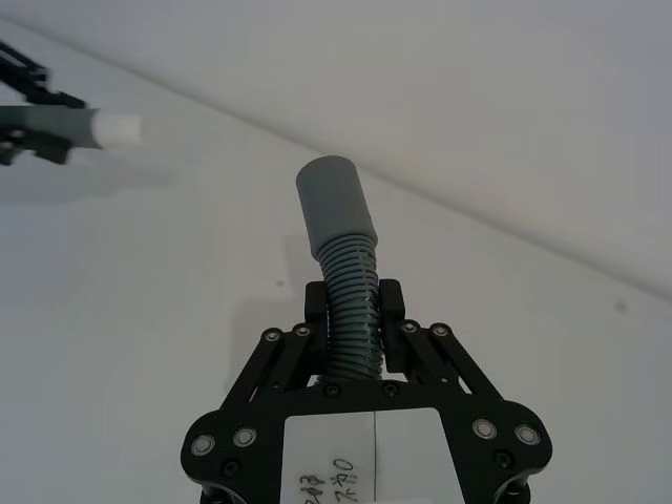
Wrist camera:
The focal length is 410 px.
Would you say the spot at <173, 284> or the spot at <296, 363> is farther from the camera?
spot at <173, 284>
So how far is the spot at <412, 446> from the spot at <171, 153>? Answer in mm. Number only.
338
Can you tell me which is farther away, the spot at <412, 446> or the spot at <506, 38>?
spot at <506, 38>
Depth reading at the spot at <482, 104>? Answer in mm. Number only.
304
